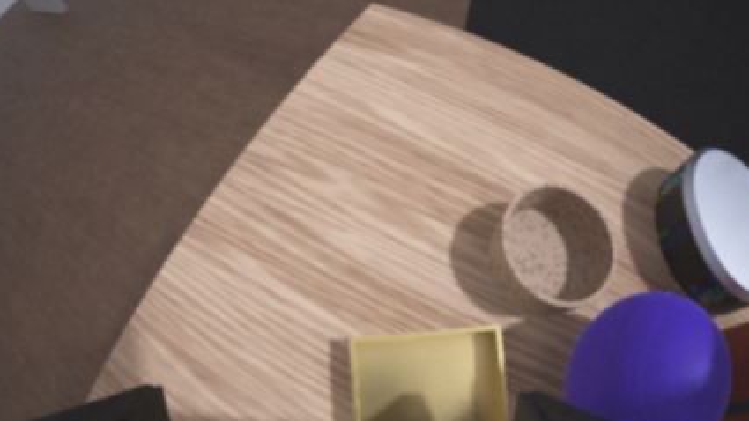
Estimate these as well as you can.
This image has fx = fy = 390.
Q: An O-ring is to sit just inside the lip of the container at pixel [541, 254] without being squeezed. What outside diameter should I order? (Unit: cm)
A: approx. 4.9 cm
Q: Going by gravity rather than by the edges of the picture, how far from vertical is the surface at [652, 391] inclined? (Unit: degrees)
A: approx. 53°
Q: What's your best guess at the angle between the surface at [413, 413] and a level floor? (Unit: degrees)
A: approx. 0°
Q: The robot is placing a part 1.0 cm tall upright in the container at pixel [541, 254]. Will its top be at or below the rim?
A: yes
